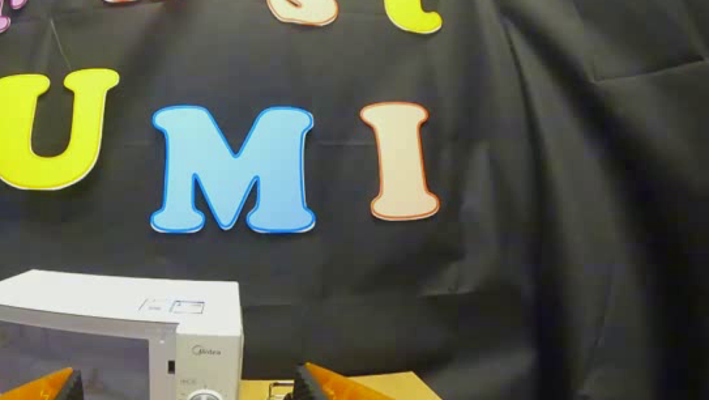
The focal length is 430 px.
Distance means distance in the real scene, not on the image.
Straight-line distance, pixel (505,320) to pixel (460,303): 14.4 cm.
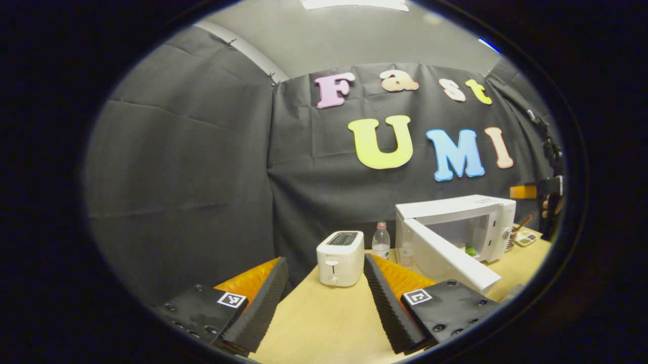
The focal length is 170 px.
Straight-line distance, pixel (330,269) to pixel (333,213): 39.5 cm.
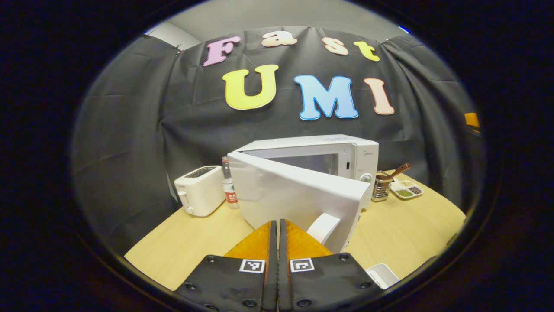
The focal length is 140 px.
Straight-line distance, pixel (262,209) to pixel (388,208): 47.8 cm.
